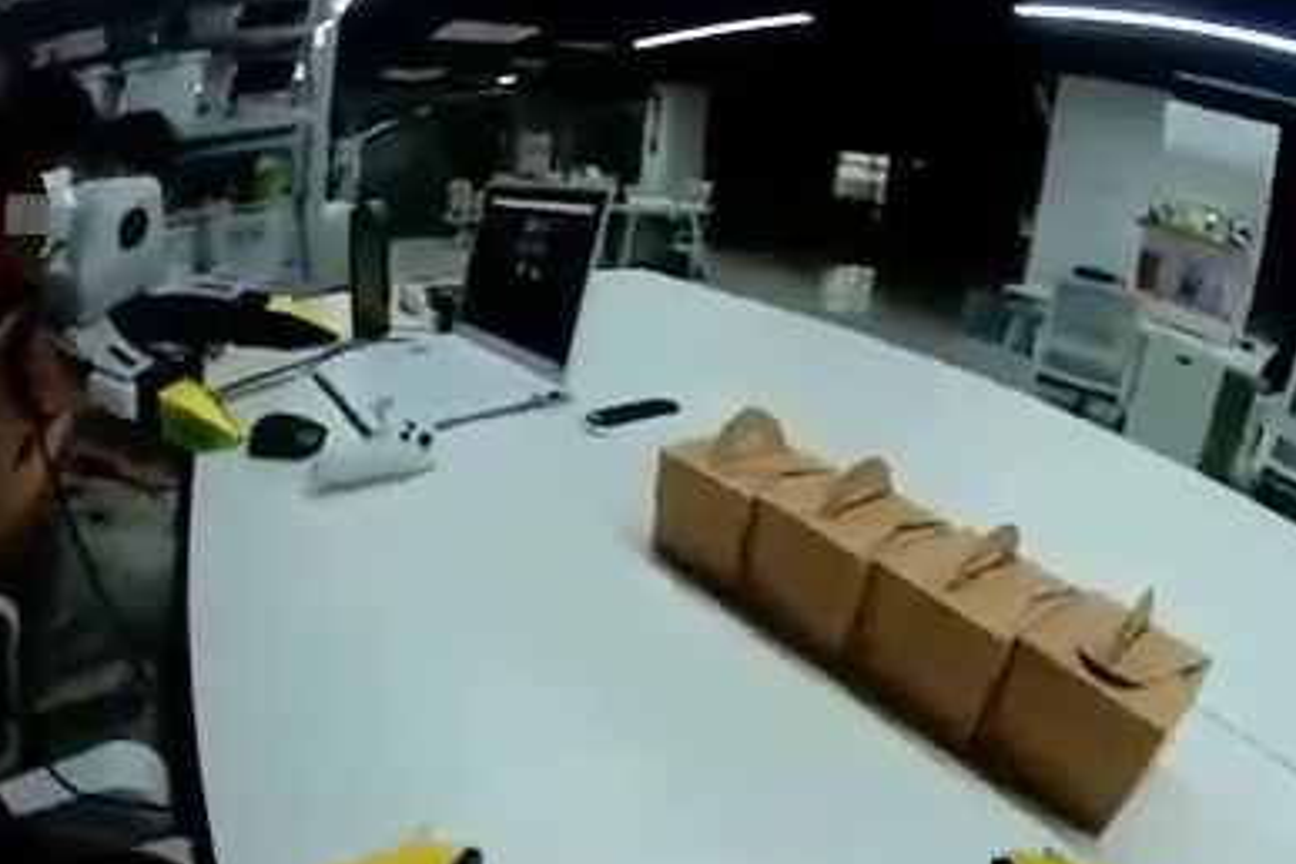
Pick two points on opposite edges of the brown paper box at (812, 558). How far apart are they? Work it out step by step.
Real size ~ 12.7 cm
Edge pixels: (768, 617), (883, 465)
Size in pixels = sqrt((883 - 768)**2 + (617 - 465)**2) = 191 px
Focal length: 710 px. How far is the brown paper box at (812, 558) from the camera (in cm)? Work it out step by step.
Depth = focal length * real size / size in pixels = 710 * 12.7 / 191 = 47.2 cm
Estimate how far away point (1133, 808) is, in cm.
34.5
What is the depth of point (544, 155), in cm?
525.4
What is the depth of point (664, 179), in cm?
547.1
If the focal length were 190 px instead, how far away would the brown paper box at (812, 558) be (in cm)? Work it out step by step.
Depth = focal length * real size / size in pixels = 190 * 12.7 / 191 = 12.6 cm
